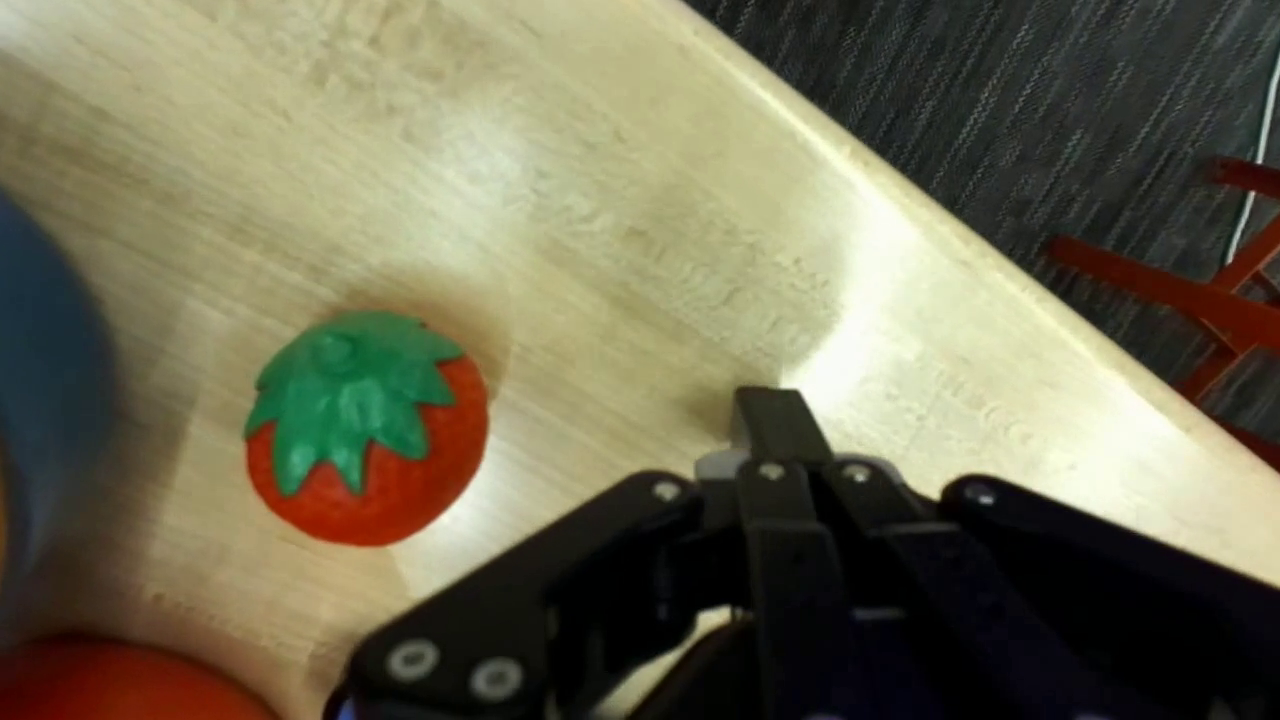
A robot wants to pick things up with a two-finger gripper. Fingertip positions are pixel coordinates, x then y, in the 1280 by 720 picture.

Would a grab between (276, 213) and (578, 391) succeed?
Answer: No

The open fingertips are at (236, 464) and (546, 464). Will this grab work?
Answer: Yes

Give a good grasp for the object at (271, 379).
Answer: [[227, 315], [529, 466]]

